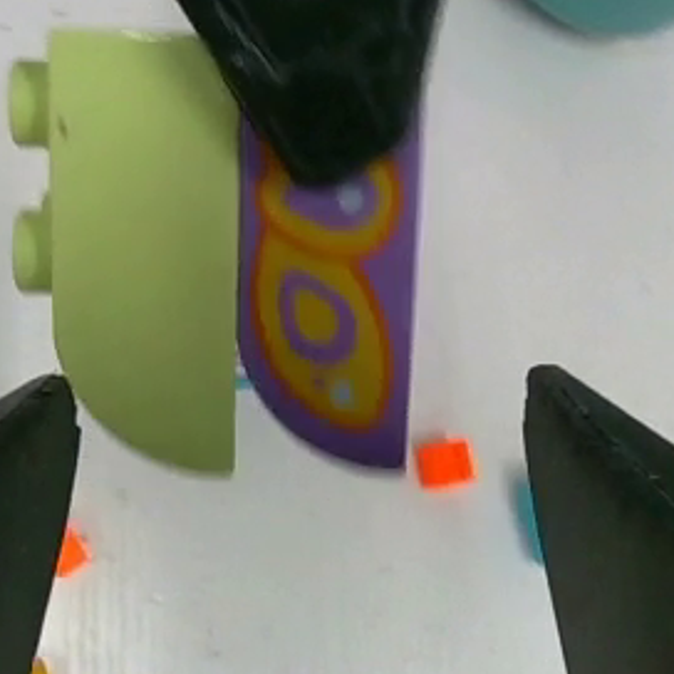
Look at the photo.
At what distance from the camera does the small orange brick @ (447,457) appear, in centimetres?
It's roughly 35.6 centimetres from the lens.
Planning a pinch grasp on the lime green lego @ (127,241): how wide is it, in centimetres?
2.4 centimetres
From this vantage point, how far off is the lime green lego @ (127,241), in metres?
Somewhere near 0.103 metres.
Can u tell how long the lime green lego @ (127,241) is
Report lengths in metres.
Best guess, 0.044 metres.
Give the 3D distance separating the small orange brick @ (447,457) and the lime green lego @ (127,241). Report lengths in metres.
Somewhere around 0.270 metres.
